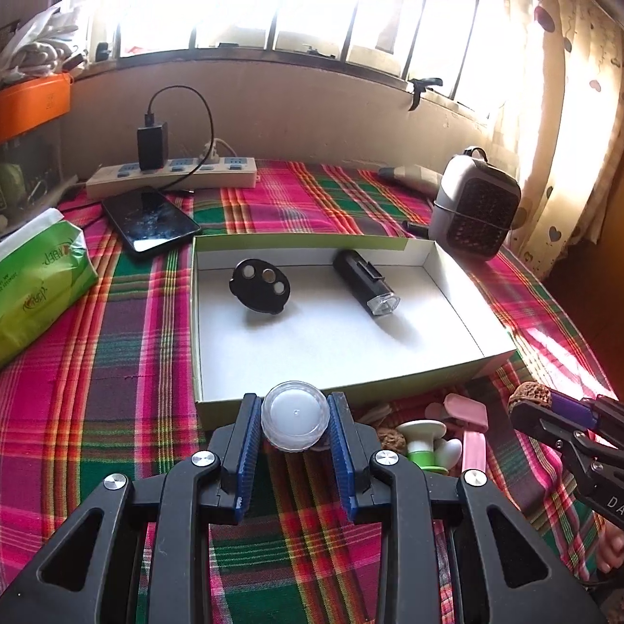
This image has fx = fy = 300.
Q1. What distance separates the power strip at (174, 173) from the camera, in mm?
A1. 342 mm

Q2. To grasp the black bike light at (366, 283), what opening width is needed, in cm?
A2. 3 cm

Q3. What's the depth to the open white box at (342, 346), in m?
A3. 0.21 m

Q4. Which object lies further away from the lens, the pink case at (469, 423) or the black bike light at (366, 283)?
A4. the black bike light

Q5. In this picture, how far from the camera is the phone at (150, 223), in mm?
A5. 275 mm

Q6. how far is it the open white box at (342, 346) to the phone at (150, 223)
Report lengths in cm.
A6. 23 cm

